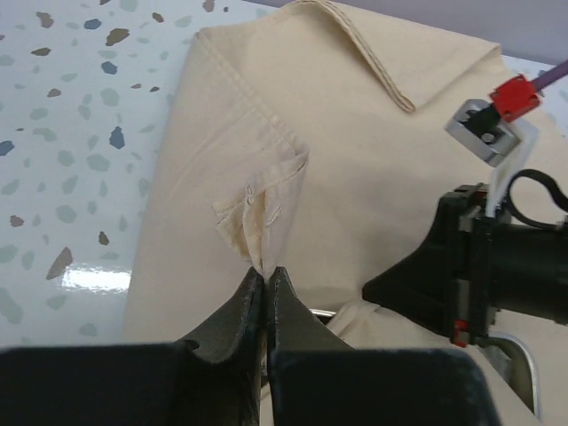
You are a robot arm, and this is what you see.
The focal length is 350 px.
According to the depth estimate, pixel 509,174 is 203 mm from the camera.
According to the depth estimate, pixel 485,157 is 209 mm from the camera.
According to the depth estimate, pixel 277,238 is 150 mm from the camera.
